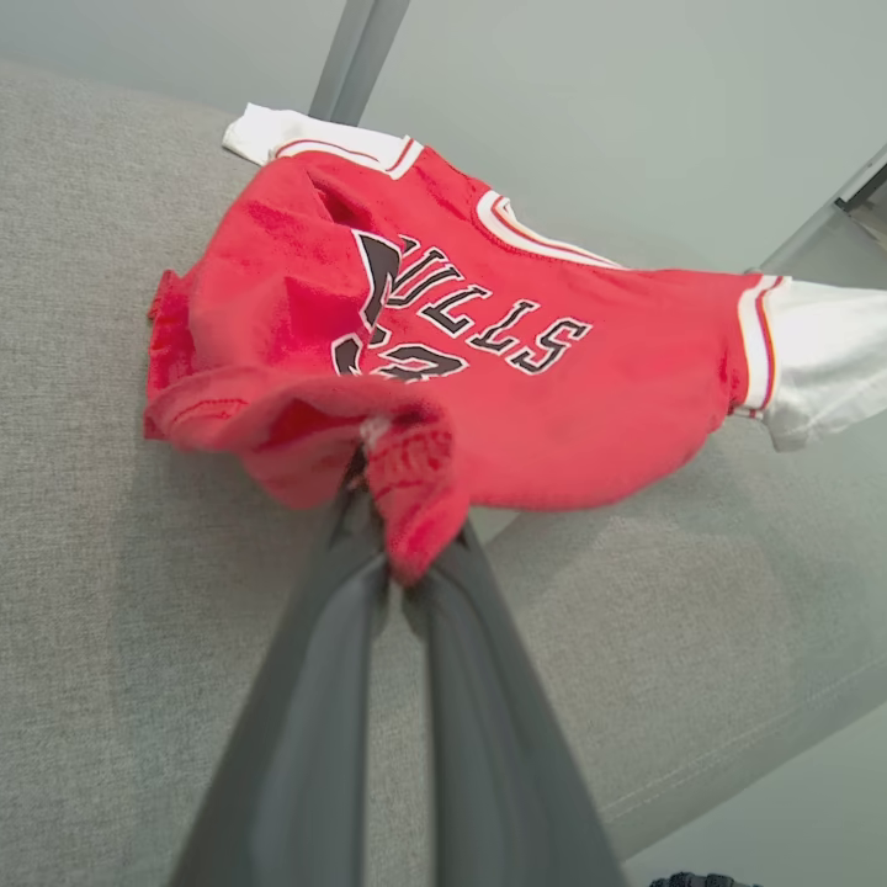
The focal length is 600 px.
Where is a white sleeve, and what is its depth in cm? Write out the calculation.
Pixel: (854, 355)
Edge pixels: (820, 285), (877, 412)
Span in pixels = √((877 − 820)² + (412 − 285)²) = 139 px
True span ≈ 6.9 cm
Distance = focal length × true span ÷ span in pixels = 600 × 6.9 ÷ 139 = 29.8 cm
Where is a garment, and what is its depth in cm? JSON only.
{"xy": [476, 334], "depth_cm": 31.8}
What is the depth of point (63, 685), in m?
0.18
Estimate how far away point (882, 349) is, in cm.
29.1
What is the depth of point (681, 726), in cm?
28.5
